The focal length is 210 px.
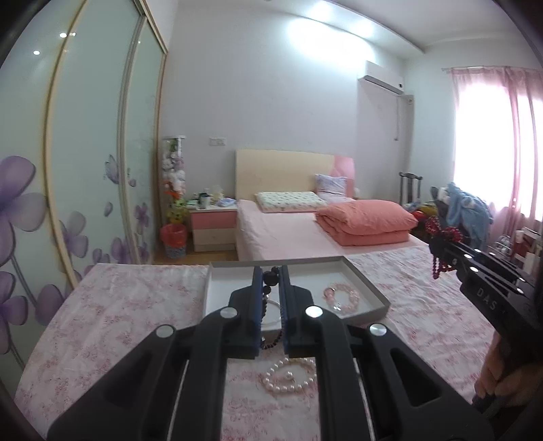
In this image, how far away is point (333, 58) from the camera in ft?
6.680

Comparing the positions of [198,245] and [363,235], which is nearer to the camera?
[363,235]

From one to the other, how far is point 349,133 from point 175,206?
7.502 feet

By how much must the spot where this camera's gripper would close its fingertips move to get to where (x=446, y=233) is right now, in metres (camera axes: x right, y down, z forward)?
(0.169, -0.023, 0.016)

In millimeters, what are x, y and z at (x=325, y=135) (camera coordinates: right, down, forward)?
(673, -1066, 2363)

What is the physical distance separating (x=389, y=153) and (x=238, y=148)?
2223mm

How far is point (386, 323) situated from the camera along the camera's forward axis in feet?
1.018

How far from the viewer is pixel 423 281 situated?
0.423 m

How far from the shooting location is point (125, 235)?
4.210 ft

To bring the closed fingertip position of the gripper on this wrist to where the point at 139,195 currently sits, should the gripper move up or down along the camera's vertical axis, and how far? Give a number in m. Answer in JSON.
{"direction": "up", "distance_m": 0.263}

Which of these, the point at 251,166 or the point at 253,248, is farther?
the point at 251,166

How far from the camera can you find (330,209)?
1.578 meters

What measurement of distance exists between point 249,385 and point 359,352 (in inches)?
8.94

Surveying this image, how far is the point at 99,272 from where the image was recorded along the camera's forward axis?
38.9 cm

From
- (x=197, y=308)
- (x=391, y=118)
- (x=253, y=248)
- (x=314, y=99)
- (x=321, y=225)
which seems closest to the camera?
(x=197, y=308)

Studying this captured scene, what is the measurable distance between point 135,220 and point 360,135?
2.779 metres

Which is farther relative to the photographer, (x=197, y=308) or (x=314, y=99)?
(x=314, y=99)

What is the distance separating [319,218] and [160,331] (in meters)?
1.728

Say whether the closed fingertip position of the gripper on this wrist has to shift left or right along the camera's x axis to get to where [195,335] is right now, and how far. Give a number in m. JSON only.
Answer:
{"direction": "left", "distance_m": 0.025}

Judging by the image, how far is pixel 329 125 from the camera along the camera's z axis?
233.4 centimetres

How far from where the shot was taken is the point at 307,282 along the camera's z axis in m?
0.444

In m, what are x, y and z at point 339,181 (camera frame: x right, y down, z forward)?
(0.830, -0.474, 2.383)

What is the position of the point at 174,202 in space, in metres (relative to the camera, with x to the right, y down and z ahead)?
(-0.988, -0.194, 1.989)

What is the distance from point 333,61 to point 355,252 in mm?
2440

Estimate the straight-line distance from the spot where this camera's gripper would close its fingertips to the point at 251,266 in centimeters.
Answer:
34.2

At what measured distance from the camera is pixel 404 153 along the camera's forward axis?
2743 millimetres

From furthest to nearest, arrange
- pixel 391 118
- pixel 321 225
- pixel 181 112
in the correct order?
pixel 391 118, pixel 181 112, pixel 321 225
